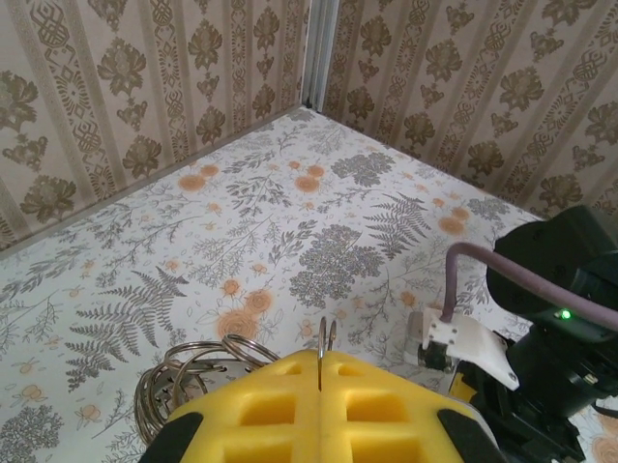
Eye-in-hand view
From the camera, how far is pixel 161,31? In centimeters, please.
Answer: Roughly 50.7 cm.
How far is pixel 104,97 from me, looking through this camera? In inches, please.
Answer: Approximately 19.3 in.
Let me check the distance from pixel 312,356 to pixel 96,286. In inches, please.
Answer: About 16.9 in.
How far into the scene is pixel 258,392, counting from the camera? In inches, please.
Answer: It's 2.8 in away.
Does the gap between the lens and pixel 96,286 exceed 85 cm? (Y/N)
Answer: N
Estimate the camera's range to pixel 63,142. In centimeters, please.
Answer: It's about 47.4 cm away.
